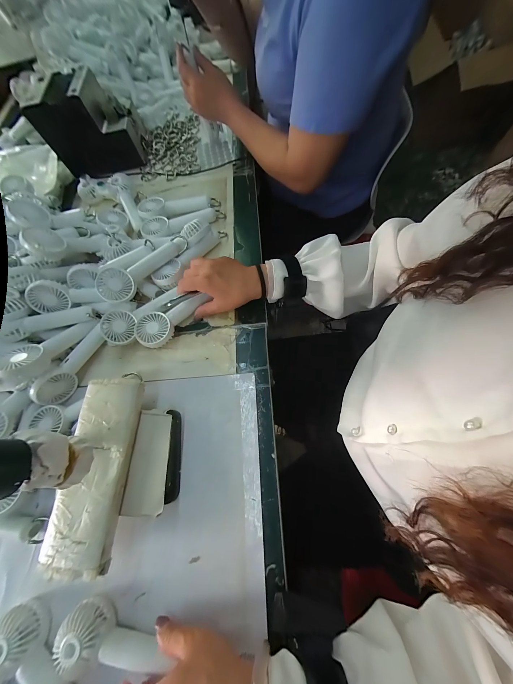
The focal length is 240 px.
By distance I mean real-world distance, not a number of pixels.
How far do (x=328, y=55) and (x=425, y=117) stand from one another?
1.31 meters

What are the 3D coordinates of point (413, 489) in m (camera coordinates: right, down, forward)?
(0.135, 0.128, 0.204)

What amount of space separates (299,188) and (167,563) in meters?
0.65

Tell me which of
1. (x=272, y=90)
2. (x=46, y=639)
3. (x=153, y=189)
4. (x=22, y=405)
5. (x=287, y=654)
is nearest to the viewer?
(x=287, y=654)

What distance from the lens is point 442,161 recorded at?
1371mm

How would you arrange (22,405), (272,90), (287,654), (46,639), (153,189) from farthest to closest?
(153,189)
(272,90)
(22,405)
(46,639)
(287,654)

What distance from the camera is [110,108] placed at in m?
0.51

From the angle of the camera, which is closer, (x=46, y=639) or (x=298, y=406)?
(x=46, y=639)

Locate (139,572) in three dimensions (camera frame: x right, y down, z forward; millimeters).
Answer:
(-142, 282, 288)

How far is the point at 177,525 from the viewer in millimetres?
298

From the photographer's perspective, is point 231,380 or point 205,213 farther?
point 205,213

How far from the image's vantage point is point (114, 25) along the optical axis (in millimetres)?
669

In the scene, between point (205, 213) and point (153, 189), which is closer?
point (205, 213)

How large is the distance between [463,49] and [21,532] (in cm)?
273.7

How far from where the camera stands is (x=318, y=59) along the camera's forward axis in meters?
0.34

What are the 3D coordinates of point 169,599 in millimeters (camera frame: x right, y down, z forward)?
(-101, 299, 274)

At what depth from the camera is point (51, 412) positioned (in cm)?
34.9

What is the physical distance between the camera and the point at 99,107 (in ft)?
1.71

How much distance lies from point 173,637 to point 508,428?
357 millimetres

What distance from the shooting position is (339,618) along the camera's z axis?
0.25m

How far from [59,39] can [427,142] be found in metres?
1.62

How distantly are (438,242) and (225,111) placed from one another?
49.7 centimetres

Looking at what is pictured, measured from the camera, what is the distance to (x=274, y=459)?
0.31 m
